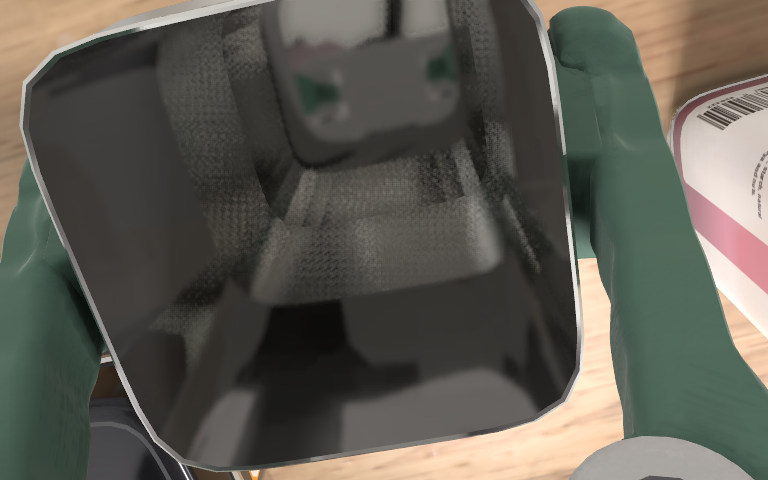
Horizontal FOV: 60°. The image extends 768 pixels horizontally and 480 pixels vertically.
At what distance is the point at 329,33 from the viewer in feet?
0.630

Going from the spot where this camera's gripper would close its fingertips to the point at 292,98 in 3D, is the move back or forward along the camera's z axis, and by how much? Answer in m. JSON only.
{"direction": "forward", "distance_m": 0.066}

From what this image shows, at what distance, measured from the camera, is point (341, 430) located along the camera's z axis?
11.8 centimetres

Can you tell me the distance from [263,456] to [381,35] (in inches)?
4.89

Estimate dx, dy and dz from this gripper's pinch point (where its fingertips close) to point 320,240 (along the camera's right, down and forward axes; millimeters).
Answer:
(-9, 22, 70)

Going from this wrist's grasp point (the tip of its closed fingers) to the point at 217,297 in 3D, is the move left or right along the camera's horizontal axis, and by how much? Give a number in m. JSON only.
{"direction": "left", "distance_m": 0.027}

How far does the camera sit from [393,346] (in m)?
0.140

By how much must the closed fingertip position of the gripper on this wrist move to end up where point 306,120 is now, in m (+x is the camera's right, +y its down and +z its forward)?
(-0.013, -0.014, 0.068)

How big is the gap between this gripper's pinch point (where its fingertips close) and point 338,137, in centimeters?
7.1

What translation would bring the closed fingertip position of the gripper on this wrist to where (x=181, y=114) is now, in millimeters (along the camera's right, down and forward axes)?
(-36, -7, 20)

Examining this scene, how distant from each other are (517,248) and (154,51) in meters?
0.089

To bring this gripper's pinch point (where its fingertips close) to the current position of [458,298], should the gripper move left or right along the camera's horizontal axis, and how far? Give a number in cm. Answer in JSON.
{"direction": "right", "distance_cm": 2.8}

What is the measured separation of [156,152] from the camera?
13.6 cm

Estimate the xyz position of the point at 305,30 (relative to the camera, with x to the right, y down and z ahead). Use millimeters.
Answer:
(-22, -60, 192)

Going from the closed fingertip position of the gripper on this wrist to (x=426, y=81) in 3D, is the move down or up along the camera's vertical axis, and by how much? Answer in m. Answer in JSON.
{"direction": "up", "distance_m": 0.025}

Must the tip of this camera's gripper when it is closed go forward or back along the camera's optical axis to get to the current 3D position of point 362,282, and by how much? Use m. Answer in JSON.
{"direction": "forward", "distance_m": 0.037}

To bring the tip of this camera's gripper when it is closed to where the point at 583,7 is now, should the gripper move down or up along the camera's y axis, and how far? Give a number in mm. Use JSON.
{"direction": "up", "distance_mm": 18}

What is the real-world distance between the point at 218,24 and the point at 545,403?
13.6 centimetres

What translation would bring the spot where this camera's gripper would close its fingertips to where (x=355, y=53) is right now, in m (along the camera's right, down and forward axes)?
(0.002, -0.032, 0.060)

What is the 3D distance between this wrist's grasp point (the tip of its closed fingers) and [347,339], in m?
0.045
